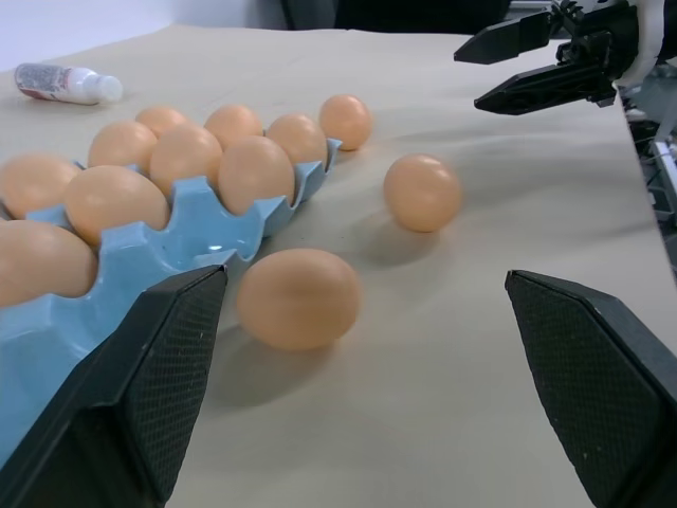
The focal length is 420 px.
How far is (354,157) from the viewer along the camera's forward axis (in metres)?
0.326

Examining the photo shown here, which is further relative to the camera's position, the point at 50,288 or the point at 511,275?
the point at 50,288

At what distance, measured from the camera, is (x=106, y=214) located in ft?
0.596

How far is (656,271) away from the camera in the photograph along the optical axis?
0.209 meters

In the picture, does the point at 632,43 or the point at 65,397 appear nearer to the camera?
the point at 65,397

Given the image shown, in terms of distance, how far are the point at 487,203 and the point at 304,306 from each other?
161 mm

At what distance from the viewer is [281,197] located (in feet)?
0.681

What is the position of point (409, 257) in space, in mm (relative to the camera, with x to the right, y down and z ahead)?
(39, 1, 225)

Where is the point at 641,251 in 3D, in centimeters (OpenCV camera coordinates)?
(16.5, -0.2, 22.3)

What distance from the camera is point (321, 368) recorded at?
0.169m

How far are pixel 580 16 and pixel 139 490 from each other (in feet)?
1.120

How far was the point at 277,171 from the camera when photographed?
0.213 m

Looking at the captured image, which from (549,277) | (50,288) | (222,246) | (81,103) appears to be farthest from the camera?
(81,103)

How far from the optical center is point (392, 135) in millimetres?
357

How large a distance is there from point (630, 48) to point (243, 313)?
0.285 m

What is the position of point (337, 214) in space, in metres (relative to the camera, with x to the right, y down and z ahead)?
(0.000, -0.026, 0.262)

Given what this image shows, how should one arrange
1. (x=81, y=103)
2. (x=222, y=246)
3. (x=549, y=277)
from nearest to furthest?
(x=549, y=277)
(x=222, y=246)
(x=81, y=103)

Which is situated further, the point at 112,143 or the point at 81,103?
the point at 81,103

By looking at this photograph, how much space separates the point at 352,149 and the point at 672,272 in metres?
0.220

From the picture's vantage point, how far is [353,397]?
158mm

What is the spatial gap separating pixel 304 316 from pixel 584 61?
0.255 meters

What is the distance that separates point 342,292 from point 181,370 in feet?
0.295

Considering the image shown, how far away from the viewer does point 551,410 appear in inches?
3.21
